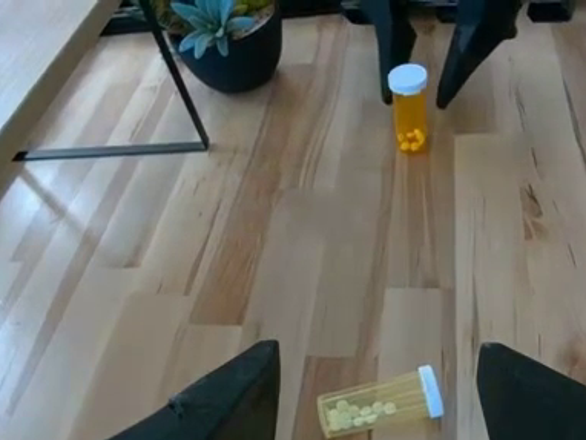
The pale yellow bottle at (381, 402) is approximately 2.5 cm in width.
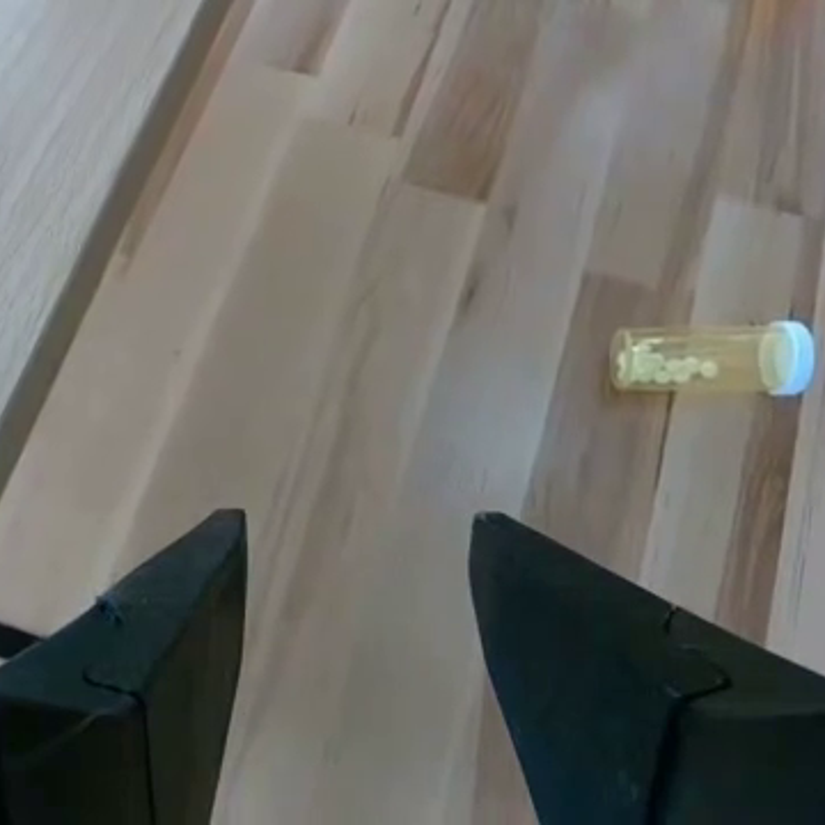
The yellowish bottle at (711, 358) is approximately 2.5 cm in width.
